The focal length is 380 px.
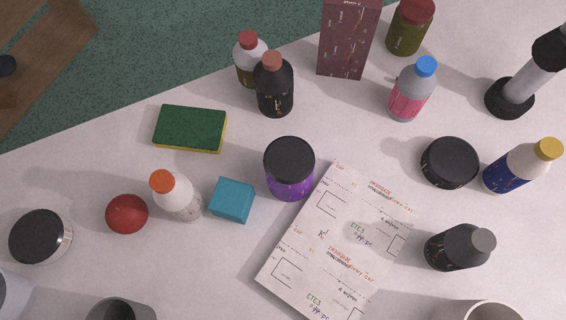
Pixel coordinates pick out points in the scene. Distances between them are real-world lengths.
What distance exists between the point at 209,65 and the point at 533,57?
1.13 meters

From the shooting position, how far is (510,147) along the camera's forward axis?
647 millimetres

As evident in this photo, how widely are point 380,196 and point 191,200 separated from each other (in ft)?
0.96

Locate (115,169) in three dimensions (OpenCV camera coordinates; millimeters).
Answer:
(-287, 17, 650)

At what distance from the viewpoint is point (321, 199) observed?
1.966 feet

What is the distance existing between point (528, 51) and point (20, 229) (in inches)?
36.61

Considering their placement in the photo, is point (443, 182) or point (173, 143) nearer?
point (443, 182)

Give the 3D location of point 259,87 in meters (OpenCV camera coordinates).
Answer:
(-0.036, -0.114, 0.590)

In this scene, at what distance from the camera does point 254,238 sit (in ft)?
1.98

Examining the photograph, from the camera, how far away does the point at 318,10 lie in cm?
152.4

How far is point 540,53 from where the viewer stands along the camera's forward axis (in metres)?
0.53

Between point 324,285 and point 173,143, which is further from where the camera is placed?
point 173,143

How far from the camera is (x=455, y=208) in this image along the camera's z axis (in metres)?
0.61

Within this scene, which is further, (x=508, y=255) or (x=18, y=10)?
(x=18, y=10)

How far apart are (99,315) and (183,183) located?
0.667 feet

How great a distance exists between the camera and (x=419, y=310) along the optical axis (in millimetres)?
561

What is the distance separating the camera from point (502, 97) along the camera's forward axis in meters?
0.64
